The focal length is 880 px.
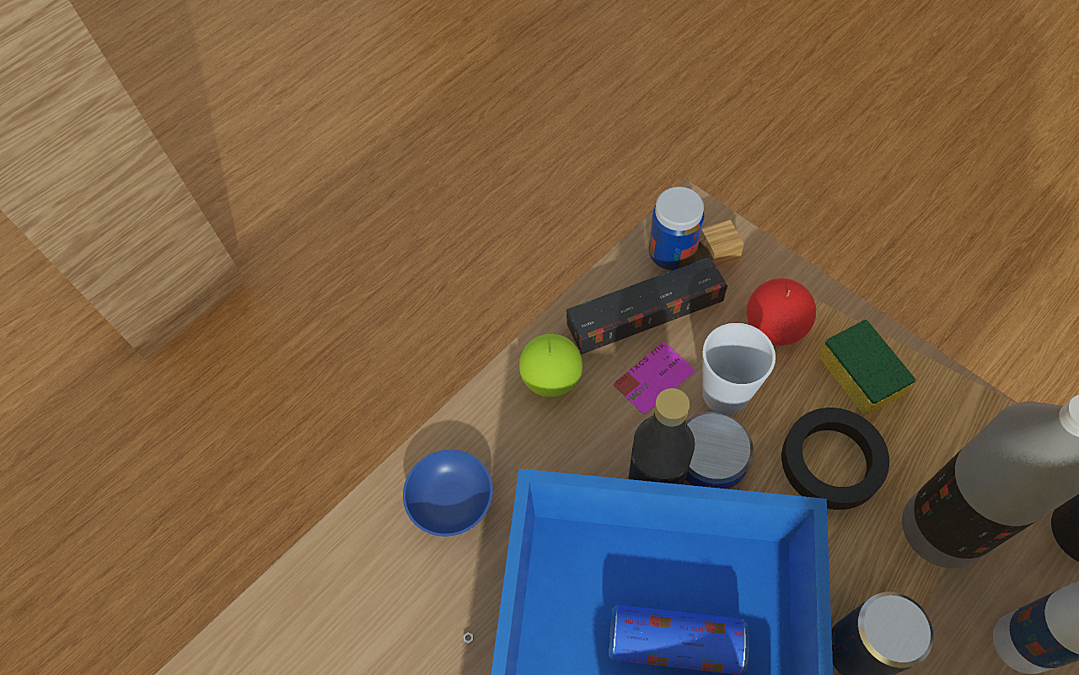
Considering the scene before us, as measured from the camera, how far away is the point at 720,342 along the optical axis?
987 mm

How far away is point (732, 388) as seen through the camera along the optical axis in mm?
940

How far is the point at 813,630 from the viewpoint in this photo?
809 mm

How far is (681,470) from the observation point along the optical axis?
863 mm

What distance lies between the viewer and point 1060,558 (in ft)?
3.057

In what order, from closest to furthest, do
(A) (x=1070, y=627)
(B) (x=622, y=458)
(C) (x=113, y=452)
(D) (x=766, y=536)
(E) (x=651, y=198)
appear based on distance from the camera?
(A) (x=1070, y=627) → (D) (x=766, y=536) → (B) (x=622, y=458) → (C) (x=113, y=452) → (E) (x=651, y=198)

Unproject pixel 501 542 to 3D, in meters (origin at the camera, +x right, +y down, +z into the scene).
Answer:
(-0.041, 0.225, 0.965)

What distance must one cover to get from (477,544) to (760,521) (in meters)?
0.304

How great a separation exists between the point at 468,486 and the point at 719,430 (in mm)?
288

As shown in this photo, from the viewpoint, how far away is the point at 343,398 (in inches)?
75.02

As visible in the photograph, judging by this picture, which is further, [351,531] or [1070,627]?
[351,531]

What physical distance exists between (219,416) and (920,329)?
5.037 ft

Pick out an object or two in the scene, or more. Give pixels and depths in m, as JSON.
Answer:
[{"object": "block", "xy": [721, 244], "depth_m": 1.092}, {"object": "sponge", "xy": [866, 367], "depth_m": 1.002}]

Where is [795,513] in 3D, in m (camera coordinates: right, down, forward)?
(0.250, 0.172, 0.861)

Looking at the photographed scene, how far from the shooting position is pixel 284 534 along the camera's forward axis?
1.767 metres

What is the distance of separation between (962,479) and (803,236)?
1321 millimetres

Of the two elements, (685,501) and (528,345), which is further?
(528,345)

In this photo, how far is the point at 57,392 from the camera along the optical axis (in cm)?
194.2
